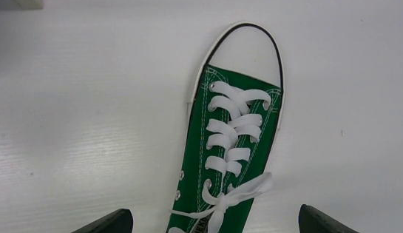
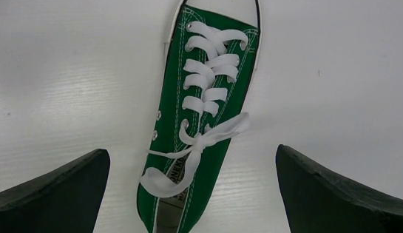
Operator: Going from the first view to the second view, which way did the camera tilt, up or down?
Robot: Down.
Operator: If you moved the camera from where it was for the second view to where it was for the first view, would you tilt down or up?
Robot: Up.
